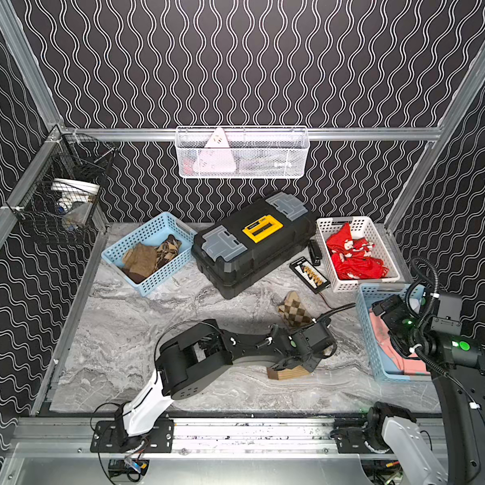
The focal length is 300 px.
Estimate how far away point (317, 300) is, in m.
1.01
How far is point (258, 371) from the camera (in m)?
0.86
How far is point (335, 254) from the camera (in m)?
1.02
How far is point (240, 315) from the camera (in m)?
0.98
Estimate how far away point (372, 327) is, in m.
0.86
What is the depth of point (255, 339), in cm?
59.4
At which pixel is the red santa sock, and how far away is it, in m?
(342, 249), 1.034 m
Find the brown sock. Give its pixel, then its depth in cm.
(138, 262), 100.5 cm
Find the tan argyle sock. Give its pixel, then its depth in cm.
(169, 249), 106.0 cm
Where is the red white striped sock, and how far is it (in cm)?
(354, 267), 100.1 cm
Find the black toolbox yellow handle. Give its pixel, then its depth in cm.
(223, 251), 90.9 cm
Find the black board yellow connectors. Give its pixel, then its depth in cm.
(303, 268), 106.4 cm
